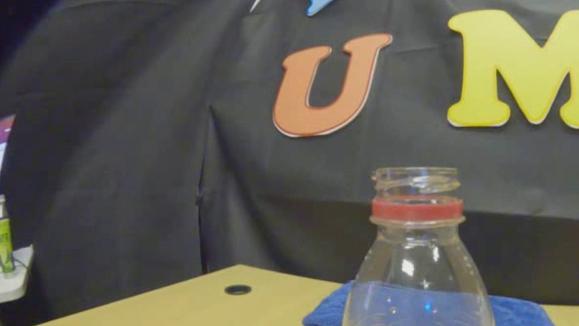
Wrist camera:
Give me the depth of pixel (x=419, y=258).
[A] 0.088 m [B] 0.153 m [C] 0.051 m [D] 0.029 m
A

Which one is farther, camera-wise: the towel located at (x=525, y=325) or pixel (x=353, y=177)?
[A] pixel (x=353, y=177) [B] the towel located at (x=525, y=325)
A

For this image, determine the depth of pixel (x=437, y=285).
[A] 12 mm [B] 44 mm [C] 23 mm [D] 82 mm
D

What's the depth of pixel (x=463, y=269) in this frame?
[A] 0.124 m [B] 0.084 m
B

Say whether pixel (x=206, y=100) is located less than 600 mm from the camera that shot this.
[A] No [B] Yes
A

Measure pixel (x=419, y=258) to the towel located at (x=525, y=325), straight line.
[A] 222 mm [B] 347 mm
B

